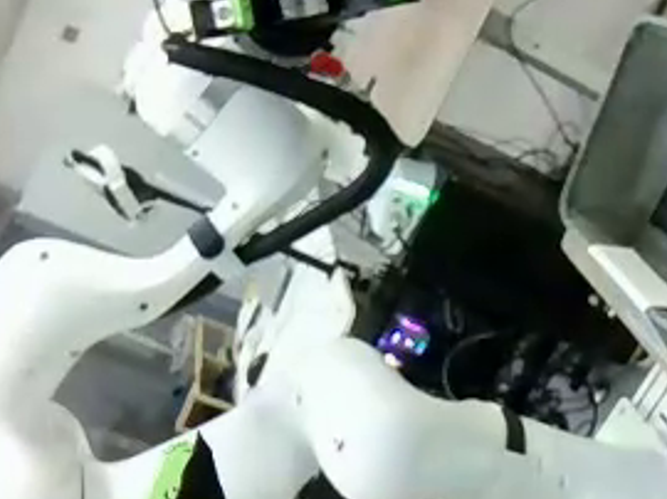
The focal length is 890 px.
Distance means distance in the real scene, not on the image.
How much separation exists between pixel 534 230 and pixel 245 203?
144.2 centimetres

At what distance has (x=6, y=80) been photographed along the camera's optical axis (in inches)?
221.17

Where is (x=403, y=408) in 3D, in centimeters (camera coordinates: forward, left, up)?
(83.7, -6.5, -15.0)

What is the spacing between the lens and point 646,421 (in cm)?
99.7

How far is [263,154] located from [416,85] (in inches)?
50.97

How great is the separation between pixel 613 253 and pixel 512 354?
1.810m

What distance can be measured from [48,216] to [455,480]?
18.976 ft

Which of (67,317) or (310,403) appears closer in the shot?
(67,317)

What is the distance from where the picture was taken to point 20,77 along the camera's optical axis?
560.5cm

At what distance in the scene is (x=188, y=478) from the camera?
0.451 ft

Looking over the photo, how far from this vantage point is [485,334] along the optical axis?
2439 millimetres

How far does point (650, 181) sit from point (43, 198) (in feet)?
19.055

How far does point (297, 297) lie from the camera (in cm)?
242.0

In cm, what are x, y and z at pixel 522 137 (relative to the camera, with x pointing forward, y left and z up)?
(302.6, -64.3, 38.6)

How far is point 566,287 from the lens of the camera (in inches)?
86.73

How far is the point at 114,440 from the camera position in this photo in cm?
482.0

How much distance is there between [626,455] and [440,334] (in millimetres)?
1596

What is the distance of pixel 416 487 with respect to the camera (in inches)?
33.67

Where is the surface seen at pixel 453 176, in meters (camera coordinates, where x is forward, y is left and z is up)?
(2.024, -0.270, 0.165)
